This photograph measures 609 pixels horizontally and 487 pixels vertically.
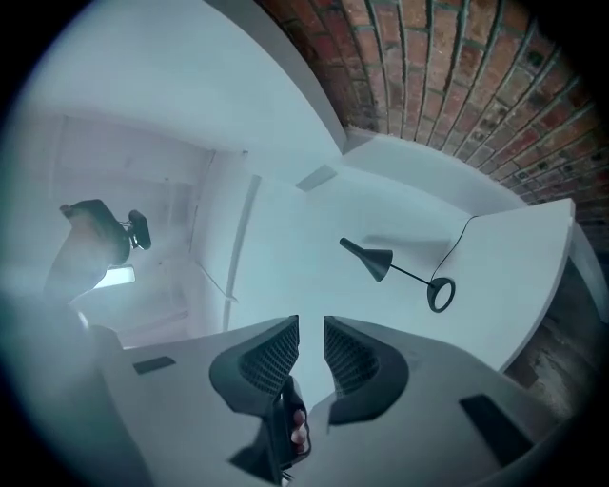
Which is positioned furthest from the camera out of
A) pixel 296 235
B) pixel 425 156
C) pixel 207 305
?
pixel 207 305

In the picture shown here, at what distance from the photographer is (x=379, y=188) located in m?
0.662

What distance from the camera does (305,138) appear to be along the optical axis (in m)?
0.540

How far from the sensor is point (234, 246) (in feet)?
3.724

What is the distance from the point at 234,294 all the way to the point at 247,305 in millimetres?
208

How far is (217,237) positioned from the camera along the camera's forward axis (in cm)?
125.9

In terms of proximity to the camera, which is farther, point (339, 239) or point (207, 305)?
point (207, 305)

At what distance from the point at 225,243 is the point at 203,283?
788 millimetres

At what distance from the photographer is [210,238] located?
1.326 metres

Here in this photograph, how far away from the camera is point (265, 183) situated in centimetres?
100.9

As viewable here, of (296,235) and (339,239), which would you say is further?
(296,235)

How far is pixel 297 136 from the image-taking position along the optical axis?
0.546 m

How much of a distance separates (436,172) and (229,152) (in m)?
1.567

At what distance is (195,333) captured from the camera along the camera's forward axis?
6.568 ft

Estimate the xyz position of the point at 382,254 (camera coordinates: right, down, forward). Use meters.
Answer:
(0.262, 0.033, 0.492)

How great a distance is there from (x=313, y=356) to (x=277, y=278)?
25.23 inches

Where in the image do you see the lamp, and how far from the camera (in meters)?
[379, 262], 0.494 meters

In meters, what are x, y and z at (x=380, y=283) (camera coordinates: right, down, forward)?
(0.362, 0.199, 0.689)
